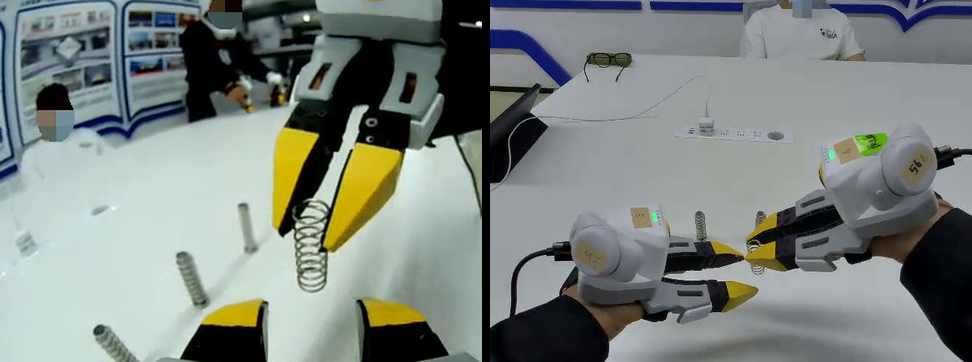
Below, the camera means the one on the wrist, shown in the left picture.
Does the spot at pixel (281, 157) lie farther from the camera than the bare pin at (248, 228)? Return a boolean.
False
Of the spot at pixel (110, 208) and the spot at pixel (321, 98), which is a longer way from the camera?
The spot at pixel (110, 208).
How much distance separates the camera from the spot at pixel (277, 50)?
Approx. 223.2 centimetres.
